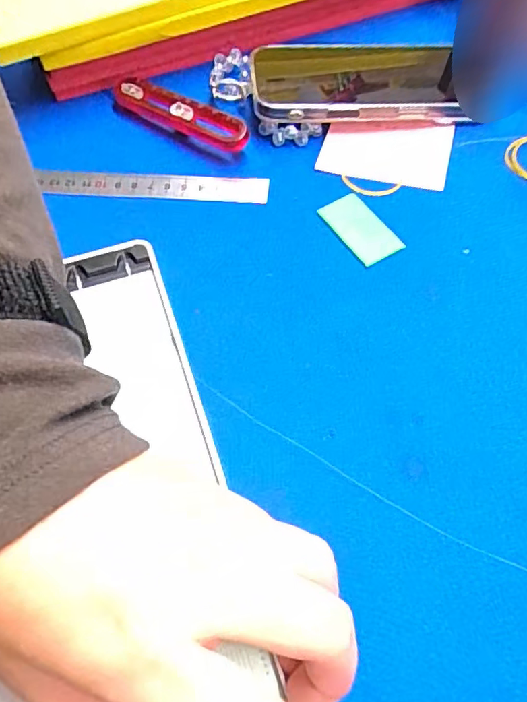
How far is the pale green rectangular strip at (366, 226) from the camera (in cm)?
29.2
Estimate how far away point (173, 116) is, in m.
0.33
